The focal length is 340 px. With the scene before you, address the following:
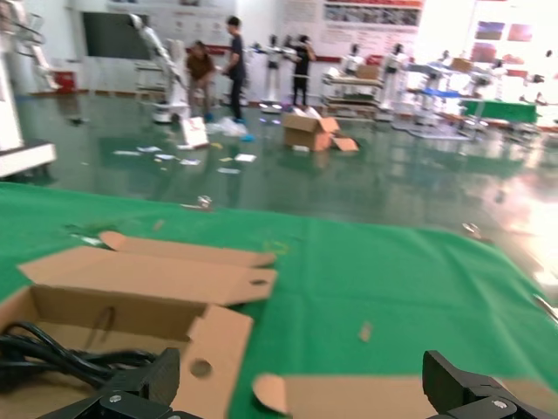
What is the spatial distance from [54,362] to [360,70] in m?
5.55

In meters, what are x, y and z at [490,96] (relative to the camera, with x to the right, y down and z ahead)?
(3.042, -1.673, 4.908)

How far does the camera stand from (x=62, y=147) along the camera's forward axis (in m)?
3.52

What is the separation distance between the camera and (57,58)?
545.3 cm

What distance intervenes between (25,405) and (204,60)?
4.90m

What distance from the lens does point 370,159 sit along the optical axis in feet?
12.68

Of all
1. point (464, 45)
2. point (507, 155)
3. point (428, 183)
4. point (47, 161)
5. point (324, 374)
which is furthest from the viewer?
point (464, 45)

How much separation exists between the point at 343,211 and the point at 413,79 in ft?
11.93

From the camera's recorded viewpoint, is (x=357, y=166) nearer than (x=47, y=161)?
No

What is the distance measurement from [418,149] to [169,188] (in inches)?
122.44

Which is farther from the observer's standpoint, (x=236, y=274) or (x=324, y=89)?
(x=324, y=89)

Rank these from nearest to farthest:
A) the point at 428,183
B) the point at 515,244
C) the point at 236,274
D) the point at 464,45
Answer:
the point at 236,274 < the point at 515,244 < the point at 428,183 < the point at 464,45

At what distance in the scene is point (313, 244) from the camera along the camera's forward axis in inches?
24.86

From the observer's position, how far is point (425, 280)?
543mm

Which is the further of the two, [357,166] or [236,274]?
[357,166]

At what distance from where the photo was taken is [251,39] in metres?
5.49

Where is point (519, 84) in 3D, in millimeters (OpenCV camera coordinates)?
(3502, -1873, 4961)

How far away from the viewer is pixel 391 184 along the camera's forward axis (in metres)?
3.20

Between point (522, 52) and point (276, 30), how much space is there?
3.68m

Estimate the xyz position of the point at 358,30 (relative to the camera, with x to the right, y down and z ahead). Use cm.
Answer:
(122.6, -285.8, 533.9)

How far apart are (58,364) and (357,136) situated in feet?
15.74

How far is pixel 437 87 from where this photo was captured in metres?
4.78

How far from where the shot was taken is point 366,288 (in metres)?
0.52
